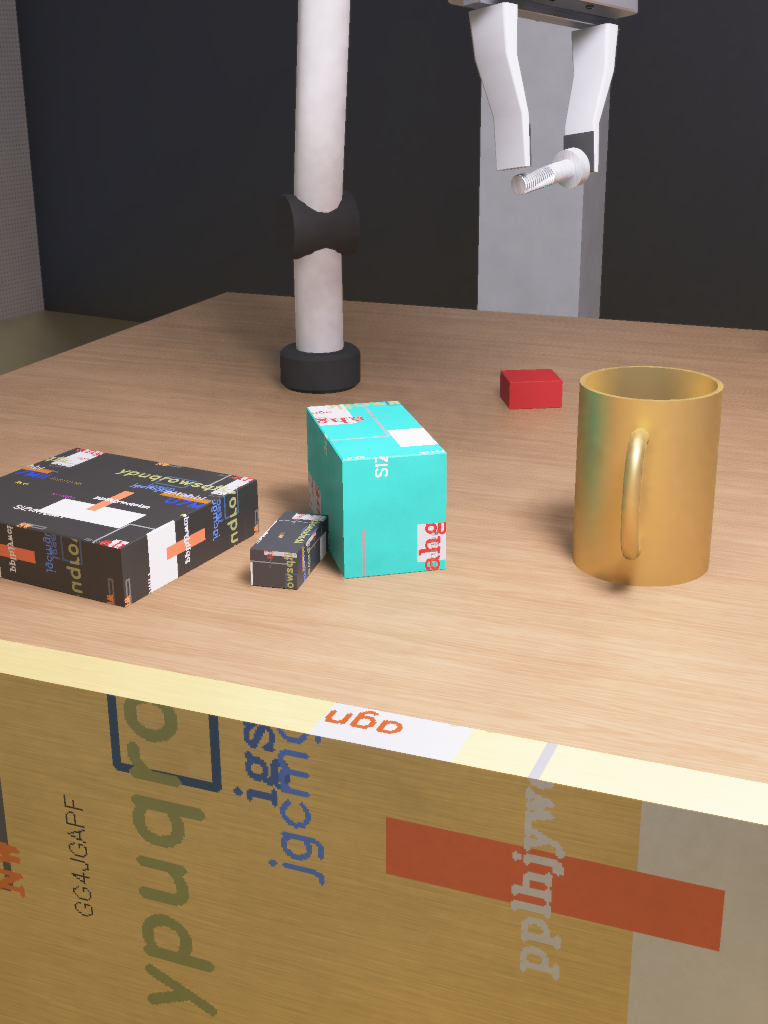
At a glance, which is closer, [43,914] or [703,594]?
[43,914]

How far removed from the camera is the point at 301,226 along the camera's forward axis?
115.6 centimetres

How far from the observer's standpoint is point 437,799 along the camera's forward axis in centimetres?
37.3

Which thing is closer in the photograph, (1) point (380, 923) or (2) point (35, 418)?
(1) point (380, 923)

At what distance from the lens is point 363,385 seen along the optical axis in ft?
4.052

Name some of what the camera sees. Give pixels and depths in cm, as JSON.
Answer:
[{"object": "box", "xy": [289, 550], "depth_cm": 78.0}, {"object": "block", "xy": [531, 389], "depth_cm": 114.9}]

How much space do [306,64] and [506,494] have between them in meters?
0.420

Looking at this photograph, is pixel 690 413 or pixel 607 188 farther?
pixel 607 188

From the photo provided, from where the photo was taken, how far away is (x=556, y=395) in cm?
115.4

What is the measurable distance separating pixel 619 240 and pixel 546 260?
149.9 cm

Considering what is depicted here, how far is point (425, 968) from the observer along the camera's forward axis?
394mm

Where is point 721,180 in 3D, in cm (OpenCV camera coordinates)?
(86.3, -84.8, 342.7)

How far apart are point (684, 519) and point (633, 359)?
0.572m

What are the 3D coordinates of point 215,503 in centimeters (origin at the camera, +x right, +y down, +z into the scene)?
(-10.4, -0.5, 82.7)

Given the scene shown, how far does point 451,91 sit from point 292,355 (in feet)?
8.965

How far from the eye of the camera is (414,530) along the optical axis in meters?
0.801

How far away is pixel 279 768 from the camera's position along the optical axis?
391 millimetres

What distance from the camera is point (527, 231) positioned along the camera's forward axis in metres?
2.189
